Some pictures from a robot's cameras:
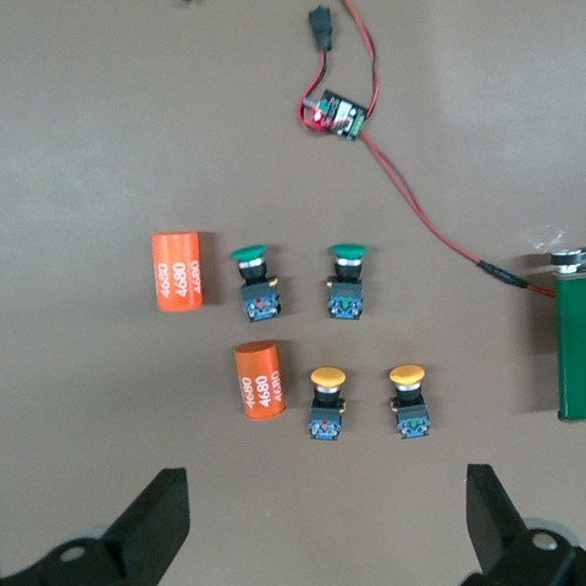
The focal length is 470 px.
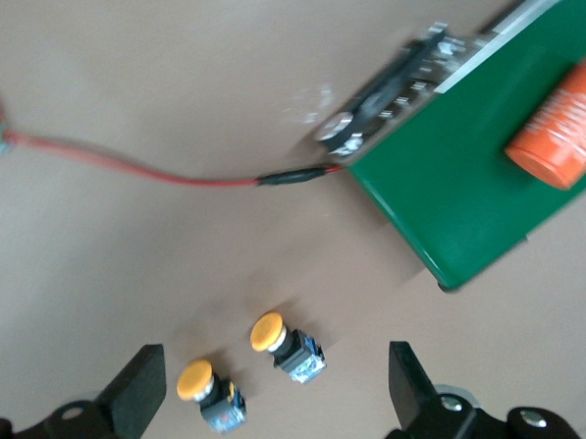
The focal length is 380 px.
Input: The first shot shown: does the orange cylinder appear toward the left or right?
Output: left
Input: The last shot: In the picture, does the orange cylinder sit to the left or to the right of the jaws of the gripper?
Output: right
